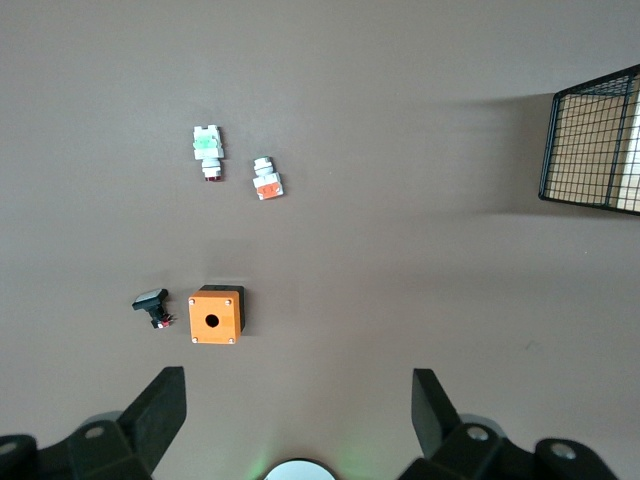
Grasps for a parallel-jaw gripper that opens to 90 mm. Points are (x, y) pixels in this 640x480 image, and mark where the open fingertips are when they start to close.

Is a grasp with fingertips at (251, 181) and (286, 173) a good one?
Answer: Yes

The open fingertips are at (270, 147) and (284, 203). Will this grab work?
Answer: Yes

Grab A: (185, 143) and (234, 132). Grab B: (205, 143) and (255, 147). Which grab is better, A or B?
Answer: A

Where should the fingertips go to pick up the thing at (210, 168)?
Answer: [[197, 159], [228, 141]]

